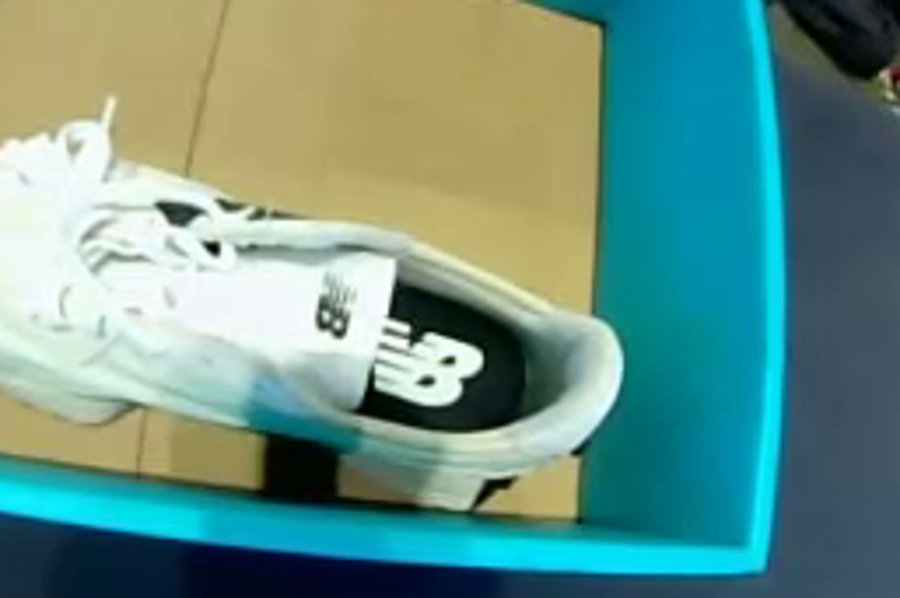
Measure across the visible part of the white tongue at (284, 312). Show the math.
Real span ≈ 6.9 cm
Opposite edges: (175, 285), (379, 336)
Span in pixels = √((379 − 175)² + (336 − 285)²) = 210 px
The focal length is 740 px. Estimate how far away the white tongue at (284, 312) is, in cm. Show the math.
Depth = focal length × real span ÷ span in pixels = 740 × 6.9 ÷ 210 = 24.3 cm
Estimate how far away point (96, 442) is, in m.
0.31
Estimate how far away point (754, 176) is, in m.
0.25
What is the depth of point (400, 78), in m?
0.35
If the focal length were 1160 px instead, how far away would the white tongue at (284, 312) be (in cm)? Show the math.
Depth = focal length × real span ÷ span in pixels = 1160 × 6.9 ÷ 210 = 38.1 cm
